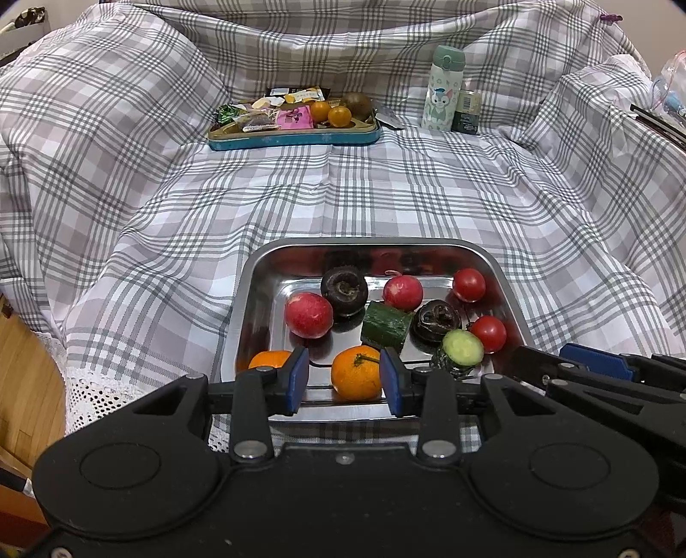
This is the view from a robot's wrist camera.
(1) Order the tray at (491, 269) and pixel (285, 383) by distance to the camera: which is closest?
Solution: Pixel (285, 383), I think.
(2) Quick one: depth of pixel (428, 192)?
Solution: It's 408 mm away.
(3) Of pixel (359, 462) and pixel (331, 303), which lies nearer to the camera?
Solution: Pixel (359, 462) sits closer.
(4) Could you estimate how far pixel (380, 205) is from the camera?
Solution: That's 383 mm.
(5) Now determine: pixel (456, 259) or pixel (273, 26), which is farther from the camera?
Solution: Pixel (273, 26), by depth.
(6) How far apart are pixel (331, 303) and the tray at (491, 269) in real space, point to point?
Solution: Looks like 166 mm.
